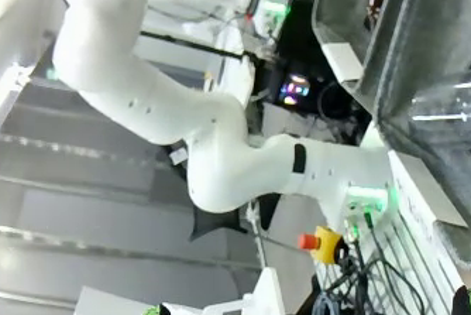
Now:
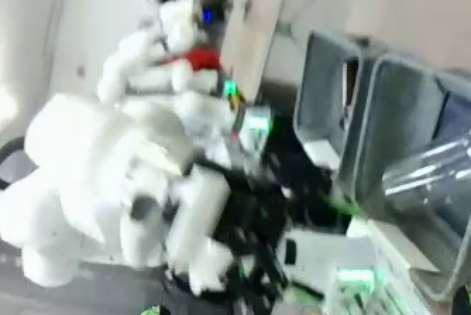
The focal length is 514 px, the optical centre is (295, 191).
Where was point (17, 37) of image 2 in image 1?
out of view
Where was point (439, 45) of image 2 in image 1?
out of view
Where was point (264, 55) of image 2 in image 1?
out of view
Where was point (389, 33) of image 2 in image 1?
out of view
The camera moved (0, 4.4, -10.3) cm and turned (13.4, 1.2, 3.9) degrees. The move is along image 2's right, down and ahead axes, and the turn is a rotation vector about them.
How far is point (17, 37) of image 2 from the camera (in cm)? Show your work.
Same point in image 1: out of view, so can't triangulate
Depth: about 404.7 cm
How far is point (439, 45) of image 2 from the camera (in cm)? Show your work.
Same point in image 1: out of view, so can't triangulate
Depth: about 74.8 cm
